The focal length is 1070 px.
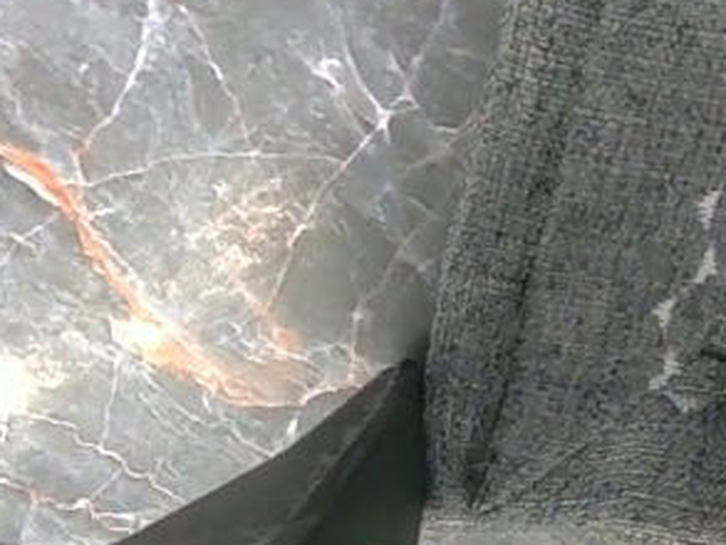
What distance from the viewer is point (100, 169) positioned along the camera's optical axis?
145 mm

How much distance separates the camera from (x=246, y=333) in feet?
0.505

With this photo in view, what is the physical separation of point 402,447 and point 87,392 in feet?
0.200

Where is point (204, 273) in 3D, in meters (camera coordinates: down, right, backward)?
(0.000, -0.020, -0.150)

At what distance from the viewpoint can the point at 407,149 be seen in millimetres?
138

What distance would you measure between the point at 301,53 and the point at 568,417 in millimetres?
62

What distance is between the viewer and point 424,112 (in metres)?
0.136

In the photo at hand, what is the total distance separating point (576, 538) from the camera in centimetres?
16.4

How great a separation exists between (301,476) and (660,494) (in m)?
0.072

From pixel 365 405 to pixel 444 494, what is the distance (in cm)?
3.9

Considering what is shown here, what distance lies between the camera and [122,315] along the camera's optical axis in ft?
0.509

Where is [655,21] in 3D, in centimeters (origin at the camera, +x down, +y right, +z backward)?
(-3.0, 3.5, -12.4)

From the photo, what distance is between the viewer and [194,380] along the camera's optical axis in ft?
0.521

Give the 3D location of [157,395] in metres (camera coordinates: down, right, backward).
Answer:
(0.017, -0.028, -0.161)

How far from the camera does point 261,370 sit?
15.7 centimetres

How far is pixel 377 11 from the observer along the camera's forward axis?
0.429ft

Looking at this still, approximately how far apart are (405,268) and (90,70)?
0.045m

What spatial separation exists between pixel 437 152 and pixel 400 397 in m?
0.031
